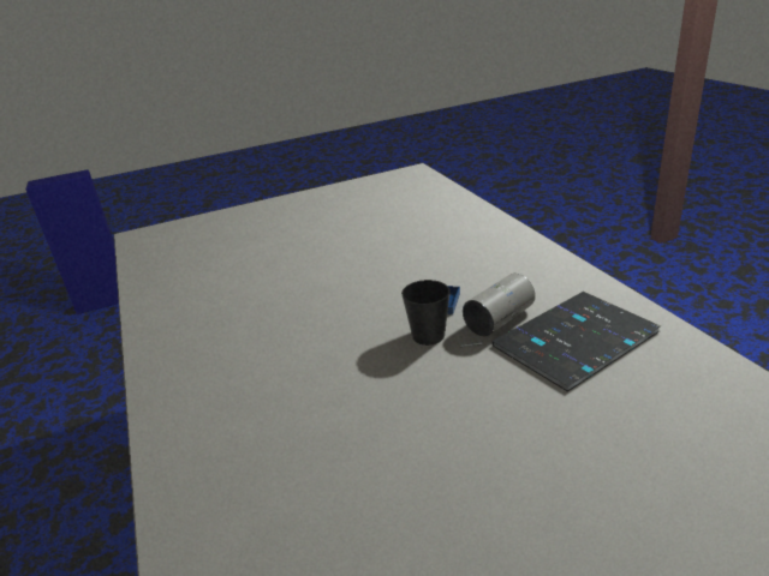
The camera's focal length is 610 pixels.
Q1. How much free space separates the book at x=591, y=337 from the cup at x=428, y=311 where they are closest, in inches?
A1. 3.1 inches

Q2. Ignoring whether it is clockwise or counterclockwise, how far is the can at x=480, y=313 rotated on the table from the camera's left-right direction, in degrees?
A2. 43°

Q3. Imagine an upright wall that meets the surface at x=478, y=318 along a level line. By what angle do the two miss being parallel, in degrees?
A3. 0°

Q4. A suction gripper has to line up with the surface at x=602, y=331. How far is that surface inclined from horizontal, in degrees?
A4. 0°

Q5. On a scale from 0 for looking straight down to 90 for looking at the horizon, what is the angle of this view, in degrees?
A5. 60°

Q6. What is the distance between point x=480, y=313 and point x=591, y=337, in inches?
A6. 7.0 inches

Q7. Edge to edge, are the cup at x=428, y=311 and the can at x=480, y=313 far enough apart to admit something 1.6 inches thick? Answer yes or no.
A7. no

